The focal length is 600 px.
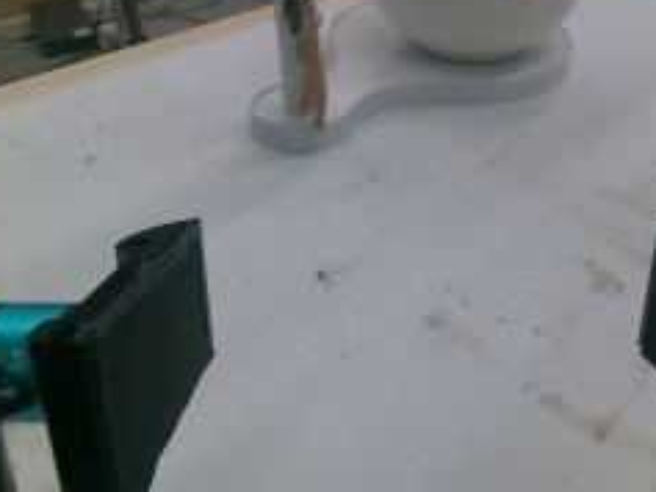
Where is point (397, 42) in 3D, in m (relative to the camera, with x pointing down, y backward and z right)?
(-0.137, -0.403, 0.047)

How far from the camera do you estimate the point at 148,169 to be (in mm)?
314

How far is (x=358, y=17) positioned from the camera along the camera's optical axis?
1.446ft

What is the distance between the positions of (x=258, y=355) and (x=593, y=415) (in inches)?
4.60

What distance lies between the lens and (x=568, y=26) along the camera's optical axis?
46.3 cm

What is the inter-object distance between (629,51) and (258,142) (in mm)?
288

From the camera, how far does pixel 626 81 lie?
1.257ft

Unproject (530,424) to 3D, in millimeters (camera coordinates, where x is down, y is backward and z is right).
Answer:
(58, -191, 66)

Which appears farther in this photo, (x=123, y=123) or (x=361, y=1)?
(x=361, y=1)

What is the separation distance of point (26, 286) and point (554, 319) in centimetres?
21.0

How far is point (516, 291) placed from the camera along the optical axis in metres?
0.237

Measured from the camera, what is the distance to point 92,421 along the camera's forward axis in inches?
2.86

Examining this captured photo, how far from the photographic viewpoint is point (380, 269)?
0.822 ft

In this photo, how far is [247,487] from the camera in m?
0.180

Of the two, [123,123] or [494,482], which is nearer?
[494,482]

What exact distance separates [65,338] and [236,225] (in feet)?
0.679

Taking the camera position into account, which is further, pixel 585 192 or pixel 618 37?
pixel 618 37

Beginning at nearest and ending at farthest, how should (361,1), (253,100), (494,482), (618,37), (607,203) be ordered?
(494,482)
(607,203)
(253,100)
(618,37)
(361,1)

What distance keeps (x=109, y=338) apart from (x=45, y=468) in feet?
0.466

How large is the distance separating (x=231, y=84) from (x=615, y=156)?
0.773ft

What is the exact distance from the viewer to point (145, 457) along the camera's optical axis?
0.081m

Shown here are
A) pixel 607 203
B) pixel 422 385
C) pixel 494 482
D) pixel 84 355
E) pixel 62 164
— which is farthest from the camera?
pixel 62 164

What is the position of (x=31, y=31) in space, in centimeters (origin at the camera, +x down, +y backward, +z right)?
(-73.3, -212.7, -100.5)
